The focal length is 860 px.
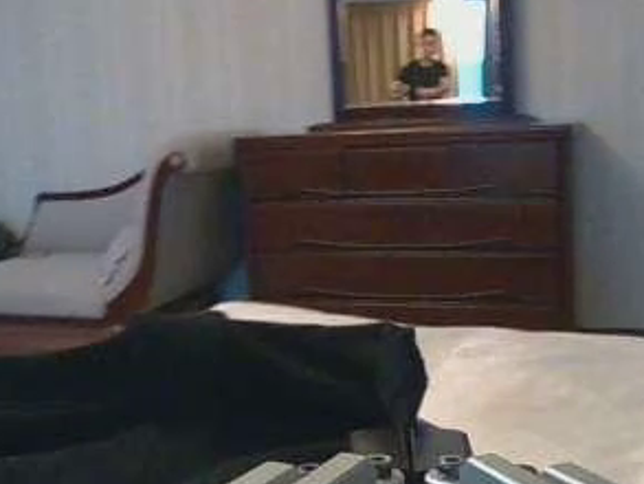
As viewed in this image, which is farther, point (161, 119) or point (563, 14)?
point (161, 119)

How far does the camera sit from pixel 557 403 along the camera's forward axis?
1000 mm

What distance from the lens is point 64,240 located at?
3795 millimetres

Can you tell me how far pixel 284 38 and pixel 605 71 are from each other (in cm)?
124.3

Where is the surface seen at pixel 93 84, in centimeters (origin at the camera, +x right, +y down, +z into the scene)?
(-98.1, -67.9, 375.3)

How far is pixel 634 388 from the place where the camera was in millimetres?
1062

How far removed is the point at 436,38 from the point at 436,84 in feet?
0.558

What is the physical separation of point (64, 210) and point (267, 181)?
119.6 centimetres

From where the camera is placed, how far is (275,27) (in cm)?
343.8

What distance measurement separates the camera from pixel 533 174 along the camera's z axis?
8.919ft

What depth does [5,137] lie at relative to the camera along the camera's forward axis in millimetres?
3948

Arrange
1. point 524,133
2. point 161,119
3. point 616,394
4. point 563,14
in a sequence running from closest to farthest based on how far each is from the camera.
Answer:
point 616,394 < point 524,133 < point 563,14 < point 161,119

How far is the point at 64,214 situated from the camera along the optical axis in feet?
12.429

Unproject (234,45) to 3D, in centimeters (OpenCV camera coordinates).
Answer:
(-35.3, -79.9, 351.2)

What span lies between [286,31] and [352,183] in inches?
33.28

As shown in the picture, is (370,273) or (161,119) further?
(161,119)

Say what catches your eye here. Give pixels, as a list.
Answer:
- shoulder fabric (405, 414)

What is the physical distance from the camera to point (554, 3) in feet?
10.088
